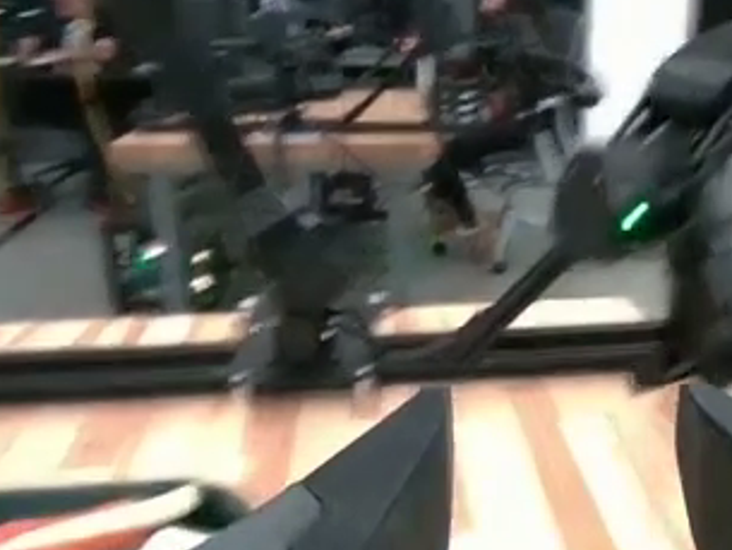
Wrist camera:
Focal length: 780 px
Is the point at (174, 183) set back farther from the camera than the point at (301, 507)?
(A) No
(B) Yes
B
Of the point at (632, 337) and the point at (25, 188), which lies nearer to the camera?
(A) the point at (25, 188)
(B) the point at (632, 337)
B
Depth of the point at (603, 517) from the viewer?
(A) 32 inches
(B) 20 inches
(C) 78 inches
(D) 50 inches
B
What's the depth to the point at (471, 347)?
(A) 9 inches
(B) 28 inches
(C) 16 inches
B
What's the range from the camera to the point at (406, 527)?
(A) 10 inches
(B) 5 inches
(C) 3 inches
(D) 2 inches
C
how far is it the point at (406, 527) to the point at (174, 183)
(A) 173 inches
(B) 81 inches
B
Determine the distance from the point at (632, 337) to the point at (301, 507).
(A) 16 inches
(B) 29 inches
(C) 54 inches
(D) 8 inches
B
